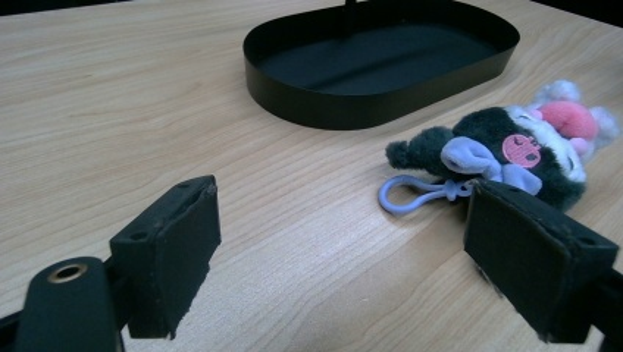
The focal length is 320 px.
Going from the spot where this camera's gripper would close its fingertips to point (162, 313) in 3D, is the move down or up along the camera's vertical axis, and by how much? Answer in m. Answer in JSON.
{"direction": "down", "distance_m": 0.022}

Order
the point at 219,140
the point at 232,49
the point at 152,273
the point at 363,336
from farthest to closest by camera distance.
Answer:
the point at 232,49 > the point at 219,140 > the point at 363,336 > the point at 152,273

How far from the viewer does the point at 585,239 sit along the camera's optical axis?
0.062 meters

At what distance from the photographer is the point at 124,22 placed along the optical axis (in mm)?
369

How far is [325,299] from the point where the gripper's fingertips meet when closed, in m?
0.063

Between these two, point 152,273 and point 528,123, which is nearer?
point 152,273

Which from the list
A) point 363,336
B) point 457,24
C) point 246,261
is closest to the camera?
point 363,336

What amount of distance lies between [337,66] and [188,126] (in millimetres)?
157

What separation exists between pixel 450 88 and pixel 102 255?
0.279 m

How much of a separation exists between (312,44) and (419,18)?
158 mm

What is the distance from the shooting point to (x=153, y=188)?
19.3 centimetres

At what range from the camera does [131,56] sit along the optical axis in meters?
0.311

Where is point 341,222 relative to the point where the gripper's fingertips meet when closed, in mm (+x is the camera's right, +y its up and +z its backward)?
(7, -19, -69)

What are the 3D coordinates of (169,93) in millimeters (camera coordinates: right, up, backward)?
(-118, 70, -265)

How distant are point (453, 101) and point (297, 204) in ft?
0.592

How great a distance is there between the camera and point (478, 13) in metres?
0.370

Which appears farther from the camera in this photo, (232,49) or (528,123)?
(232,49)

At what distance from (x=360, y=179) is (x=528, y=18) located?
1.434ft

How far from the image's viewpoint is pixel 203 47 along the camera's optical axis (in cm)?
32.8

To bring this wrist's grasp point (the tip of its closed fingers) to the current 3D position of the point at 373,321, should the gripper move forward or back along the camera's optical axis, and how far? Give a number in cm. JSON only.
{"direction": "forward", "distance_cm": 3.1}

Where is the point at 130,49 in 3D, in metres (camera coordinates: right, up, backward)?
(-0.184, 0.129, -0.321)

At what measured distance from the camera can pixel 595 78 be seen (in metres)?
0.328

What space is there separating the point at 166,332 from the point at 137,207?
132mm

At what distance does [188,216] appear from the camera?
0.078 meters

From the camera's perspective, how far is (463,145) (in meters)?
0.166

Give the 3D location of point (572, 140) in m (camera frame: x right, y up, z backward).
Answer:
(0.145, 0.020, -0.176)
